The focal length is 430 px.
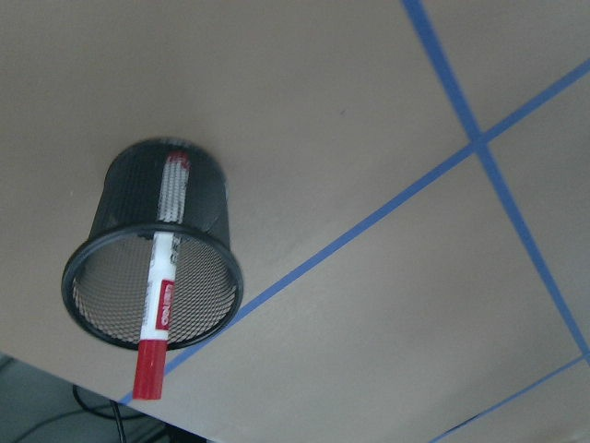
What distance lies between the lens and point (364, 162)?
339 millimetres

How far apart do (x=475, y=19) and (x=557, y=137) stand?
0.137 m

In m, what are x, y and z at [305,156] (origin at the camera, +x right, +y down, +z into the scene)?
(0.008, -0.051, 0.327)

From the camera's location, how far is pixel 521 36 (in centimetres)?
30.5

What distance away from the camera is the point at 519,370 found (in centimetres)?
55.6

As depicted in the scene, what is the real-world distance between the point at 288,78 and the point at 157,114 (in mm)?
92

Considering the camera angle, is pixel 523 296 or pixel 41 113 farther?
pixel 523 296

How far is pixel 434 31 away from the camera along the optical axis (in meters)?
0.292

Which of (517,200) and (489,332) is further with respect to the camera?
(489,332)

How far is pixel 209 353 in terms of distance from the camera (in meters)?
0.430

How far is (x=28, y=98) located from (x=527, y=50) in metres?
0.344

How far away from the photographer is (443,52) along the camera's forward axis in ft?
0.987

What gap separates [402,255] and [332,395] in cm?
21.2

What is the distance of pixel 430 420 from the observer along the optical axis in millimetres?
586

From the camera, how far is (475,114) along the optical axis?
0.334m

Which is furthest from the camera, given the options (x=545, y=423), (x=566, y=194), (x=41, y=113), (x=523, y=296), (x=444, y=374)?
(x=545, y=423)

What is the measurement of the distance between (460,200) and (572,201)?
0.121 meters

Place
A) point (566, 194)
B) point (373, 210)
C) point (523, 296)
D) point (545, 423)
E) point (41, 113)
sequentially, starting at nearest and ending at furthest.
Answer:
point (41, 113) → point (373, 210) → point (566, 194) → point (523, 296) → point (545, 423)

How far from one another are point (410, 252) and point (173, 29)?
27.4 centimetres

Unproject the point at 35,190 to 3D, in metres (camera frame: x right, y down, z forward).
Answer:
(-0.184, -0.023, 0.302)

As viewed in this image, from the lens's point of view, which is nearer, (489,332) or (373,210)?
(373,210)

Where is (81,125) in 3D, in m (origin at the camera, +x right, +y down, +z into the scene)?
(-0.141, -0.065, 0.283)

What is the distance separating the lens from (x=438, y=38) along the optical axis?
294mm
